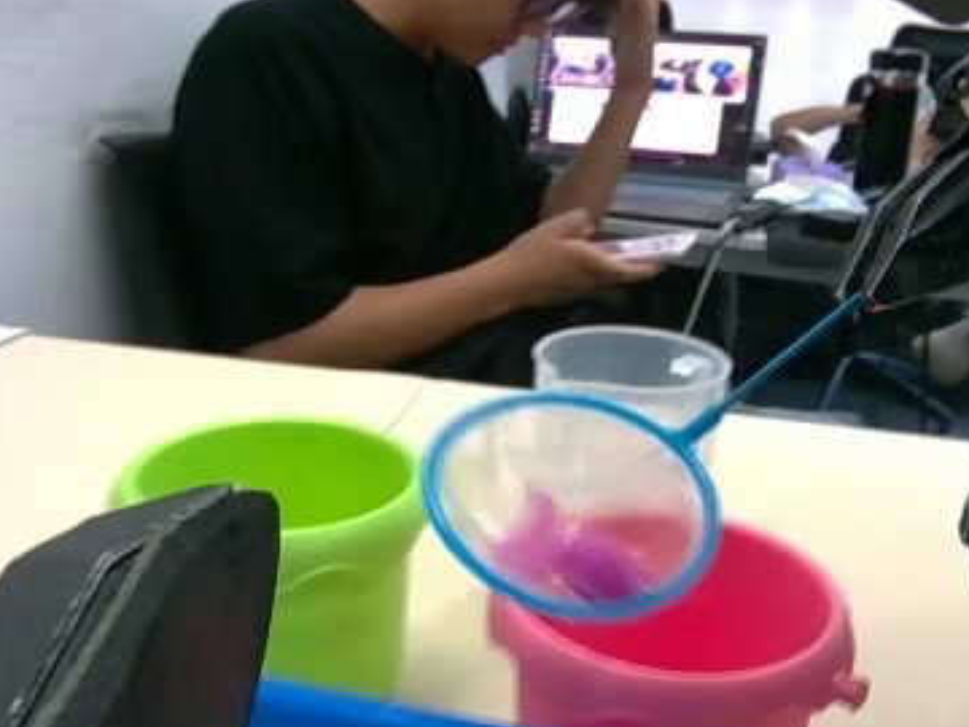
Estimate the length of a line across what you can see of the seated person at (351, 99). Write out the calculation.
True size ≈ 46.1 cm
Edge pixels: (176, 98), (645, 103)
Size in pixels = √((645 − 176)² + (103 − 98)²) = 469 px
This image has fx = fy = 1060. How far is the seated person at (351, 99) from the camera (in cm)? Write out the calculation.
Distance from the camera = focal length × true size / size in pixels = 1060 × 46.1 / 469 = 104.2 cm
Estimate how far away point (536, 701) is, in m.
0.317
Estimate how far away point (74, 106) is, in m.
1.013
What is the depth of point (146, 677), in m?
0.068
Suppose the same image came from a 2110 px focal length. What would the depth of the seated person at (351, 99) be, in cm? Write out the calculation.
Distance from the camera = focal length × true size / size in pixels = 2110 × 46.1 / 469 = 207.4 cm
